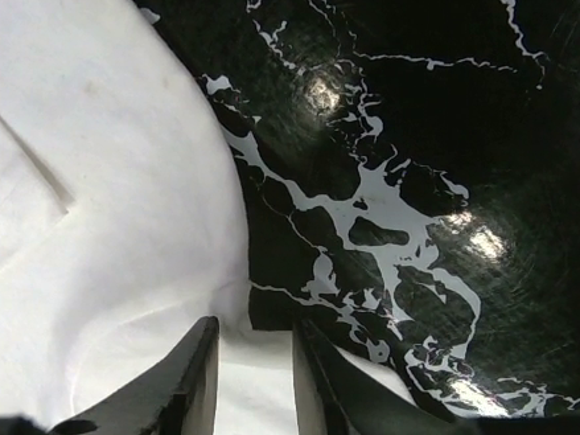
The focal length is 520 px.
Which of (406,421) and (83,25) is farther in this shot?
(83,25)

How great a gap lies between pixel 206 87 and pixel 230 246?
54 millimetres

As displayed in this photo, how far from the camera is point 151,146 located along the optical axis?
0.542 feet

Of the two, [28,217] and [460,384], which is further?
[28,217]

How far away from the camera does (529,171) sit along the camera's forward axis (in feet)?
0.430

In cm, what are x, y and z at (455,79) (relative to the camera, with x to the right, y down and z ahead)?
(3.8, -3.2, 12.5)

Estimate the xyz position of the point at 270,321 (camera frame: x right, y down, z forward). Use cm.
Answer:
(-0.7, 3.9, 19.2)

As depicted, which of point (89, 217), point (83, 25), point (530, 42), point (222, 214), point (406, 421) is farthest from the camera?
point (89, 217)

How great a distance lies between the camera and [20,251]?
0.221 meters

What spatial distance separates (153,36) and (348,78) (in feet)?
0.180

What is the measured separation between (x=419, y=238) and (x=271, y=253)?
0.161 feet

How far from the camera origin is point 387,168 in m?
0.143

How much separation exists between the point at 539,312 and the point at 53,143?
165 mm

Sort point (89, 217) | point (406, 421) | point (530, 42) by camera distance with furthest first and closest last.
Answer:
point (89, 217)
point (530, 42)
point (406, 421)

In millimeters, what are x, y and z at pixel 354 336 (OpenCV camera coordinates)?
(23, 42, 182)

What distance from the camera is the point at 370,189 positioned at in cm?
14.8

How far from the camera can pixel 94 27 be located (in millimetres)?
148

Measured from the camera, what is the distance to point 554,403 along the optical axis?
6.64 inches

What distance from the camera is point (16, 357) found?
0.274 meters

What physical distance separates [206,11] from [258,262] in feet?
0.265

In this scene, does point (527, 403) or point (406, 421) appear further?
point (527, 403)

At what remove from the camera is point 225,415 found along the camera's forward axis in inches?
8.66

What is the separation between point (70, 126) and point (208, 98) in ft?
0.176
